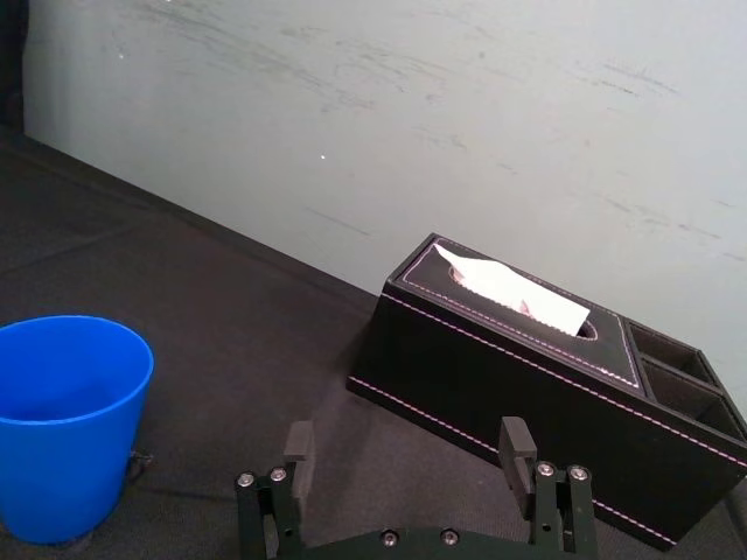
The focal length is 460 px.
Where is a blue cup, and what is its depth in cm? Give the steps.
Location: (76, 373)
Edge pixels: (77, 316), (77, 537)
Size in pixels = 537 - 316 = 221 px
Real size ≈ 9.5 cm
Depth = focal length · real size / size in pixels = 460 · 9.5 / 221 = 19.8 cm
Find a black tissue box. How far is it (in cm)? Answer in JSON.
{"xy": [619, 399], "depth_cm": 27.3}
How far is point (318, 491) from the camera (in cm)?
25.9
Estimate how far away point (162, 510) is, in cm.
22.3
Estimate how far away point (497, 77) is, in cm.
60.0
